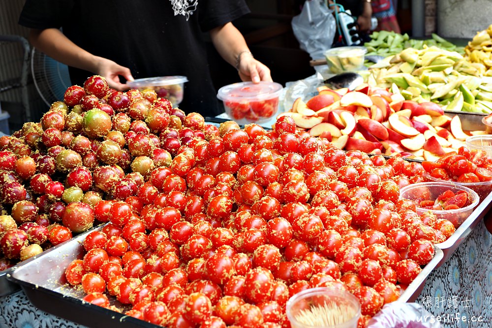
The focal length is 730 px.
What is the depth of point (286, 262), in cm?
105.0
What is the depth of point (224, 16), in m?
1.84
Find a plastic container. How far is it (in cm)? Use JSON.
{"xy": [434, 193], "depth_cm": 121.1}
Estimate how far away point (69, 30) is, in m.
1.76
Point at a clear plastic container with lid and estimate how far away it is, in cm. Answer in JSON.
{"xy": [250, 101], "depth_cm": 155.6}
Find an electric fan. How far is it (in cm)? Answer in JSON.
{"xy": [49, 77], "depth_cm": 241.7}
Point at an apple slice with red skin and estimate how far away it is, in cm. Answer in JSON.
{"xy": [362, 145], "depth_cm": 146.8}
